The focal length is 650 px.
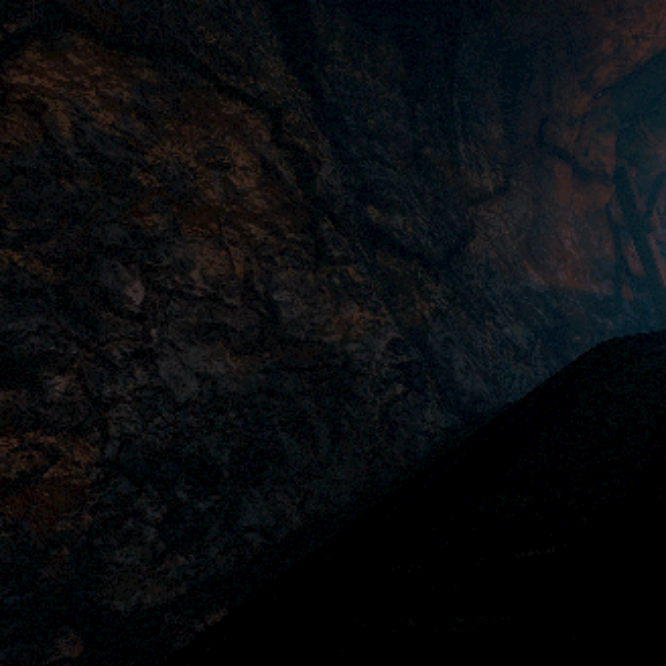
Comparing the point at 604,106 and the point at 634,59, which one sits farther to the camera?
the point at 604,106

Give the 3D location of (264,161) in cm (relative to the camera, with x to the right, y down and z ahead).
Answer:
(-48, -122, 450)

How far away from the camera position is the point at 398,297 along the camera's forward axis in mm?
5111

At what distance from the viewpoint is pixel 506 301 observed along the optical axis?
6659 mm

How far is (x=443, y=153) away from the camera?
6.17 meters

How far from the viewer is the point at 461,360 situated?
4.97 metres

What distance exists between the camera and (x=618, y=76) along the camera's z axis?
7110mm

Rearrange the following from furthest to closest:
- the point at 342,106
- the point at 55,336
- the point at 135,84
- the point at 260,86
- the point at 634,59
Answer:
the point at 634,59, the point at 342,106, the point at 260,86, the point at 135,84, the point at 55,336

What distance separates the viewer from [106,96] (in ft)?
12.8

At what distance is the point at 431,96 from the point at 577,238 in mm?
2785

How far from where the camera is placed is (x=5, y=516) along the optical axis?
3349 mm

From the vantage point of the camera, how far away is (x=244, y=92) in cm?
455

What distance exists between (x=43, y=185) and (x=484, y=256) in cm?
420

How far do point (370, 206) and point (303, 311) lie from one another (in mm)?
1426

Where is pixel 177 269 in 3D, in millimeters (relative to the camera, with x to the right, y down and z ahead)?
(-942, -408, 4037)

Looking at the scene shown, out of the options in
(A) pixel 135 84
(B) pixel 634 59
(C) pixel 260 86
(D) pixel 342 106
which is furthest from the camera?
(B) pixel 634 59

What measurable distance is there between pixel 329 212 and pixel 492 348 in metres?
2.26

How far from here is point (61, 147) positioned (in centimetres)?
367

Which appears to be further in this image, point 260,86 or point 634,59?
point 634,59

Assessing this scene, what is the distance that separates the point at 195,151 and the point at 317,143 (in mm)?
1052

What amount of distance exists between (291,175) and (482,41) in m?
3.52

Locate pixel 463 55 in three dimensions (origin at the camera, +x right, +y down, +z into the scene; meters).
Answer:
(1.40, -2.97, 6.54)

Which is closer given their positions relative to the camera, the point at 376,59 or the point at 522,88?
the point at 376,59
